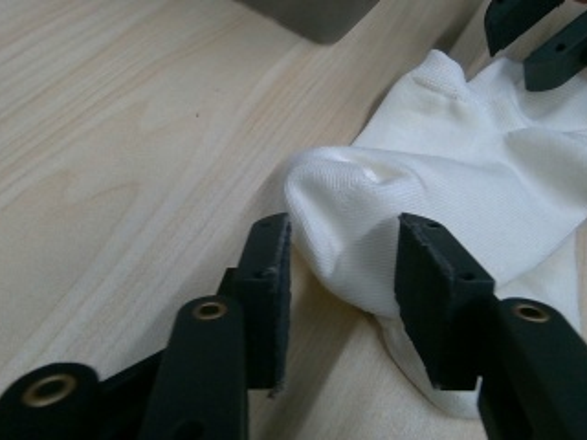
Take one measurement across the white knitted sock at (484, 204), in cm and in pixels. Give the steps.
Physical size: about 10.3 cm
Edge pixels: (387, 98), (576, 305)
Size in pixels = sqrt((576 - 387)^2 + (305 - 98)^2) = 280 px
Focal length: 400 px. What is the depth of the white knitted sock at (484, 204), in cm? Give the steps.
Depth = focal length * physical size / size in pixels = 400 * 10.3 / 280 = 14.7 cm
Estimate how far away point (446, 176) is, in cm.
11.1
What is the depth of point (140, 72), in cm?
15.8
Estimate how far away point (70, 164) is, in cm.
13.5
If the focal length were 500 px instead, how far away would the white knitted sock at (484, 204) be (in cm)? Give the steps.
Depth = focal length * physical size / size in pixels = 500 * 10.3 / 280 = 18.4 cm
